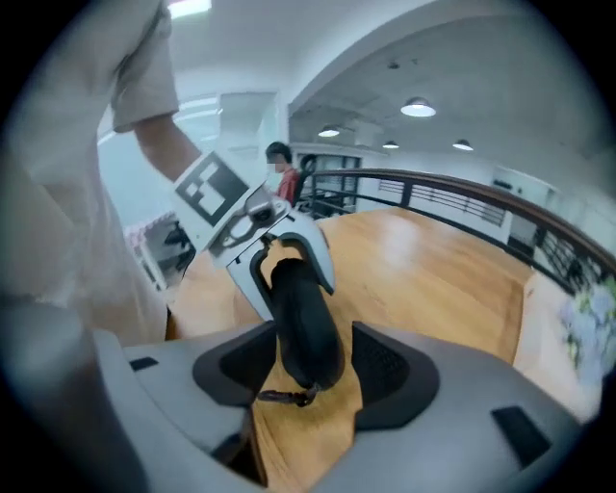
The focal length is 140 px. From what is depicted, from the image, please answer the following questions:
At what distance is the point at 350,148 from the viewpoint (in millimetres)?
4514

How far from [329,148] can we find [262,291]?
5.66m

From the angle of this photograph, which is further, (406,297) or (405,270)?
(405,270)

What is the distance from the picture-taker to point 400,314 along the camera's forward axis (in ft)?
0.64

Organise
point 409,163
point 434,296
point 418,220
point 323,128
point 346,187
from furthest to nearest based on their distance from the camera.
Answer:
1. point 346,187
2. point 409,163
3. point 323,128
4. point 418,220
5. point 434,296

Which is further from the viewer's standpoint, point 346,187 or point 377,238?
point 346,187

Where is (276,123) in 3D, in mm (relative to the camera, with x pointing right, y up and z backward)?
(-533, 2017, -1852)

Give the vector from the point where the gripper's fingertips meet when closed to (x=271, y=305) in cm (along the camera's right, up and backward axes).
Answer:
(-3.6, -0.9, -4.7)

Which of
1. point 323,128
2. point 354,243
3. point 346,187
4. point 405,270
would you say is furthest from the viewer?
point 346,187

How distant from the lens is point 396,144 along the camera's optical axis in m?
3.98

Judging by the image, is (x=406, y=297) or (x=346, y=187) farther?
(x=346, y=187)

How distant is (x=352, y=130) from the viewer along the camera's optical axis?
12.178 ft

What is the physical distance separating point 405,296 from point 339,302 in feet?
0.40

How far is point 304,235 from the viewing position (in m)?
0.17

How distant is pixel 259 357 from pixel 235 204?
0.402ft

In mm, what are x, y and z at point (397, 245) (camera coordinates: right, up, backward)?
(252, 16, -382)

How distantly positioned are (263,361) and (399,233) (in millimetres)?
519

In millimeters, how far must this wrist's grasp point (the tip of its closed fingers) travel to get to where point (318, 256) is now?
76

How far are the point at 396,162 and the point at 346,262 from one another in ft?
20.78

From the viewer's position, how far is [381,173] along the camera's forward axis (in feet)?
2.91

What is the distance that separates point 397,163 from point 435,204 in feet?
6.92

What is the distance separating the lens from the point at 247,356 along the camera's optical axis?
63 millimetres

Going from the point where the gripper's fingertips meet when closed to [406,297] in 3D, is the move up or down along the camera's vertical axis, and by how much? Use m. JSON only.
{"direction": "down", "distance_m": 0.029}

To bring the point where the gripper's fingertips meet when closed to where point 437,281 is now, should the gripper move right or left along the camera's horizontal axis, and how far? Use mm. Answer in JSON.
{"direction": "right", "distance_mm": 273}

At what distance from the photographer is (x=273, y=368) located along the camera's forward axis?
0.15m

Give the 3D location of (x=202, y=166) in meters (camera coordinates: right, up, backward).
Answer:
(-0.096, 0.076, -0.102)

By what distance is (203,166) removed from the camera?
4.03 inches
